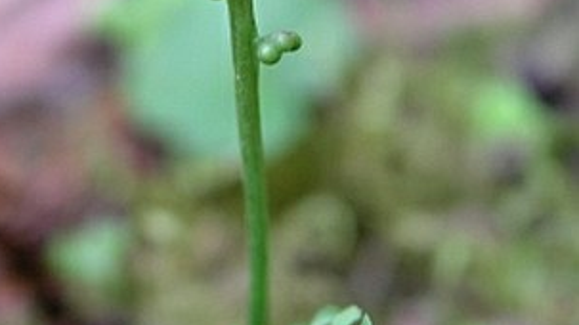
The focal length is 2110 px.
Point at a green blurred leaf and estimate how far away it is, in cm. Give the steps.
Pixel: (203, 64)
Endpoints: (121, 65), (360, 43)
Size in the image = sqrt((360 - 121)^2 + (65 - 43)^2) = 240 px
Physical size: about 1.8 cm
Distance from the camera = focal length * physical size / size in the image = 2110 * 1.8 / 240 = 15.8 cm
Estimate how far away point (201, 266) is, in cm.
14.5
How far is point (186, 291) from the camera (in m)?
0.142
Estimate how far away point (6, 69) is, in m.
0.165
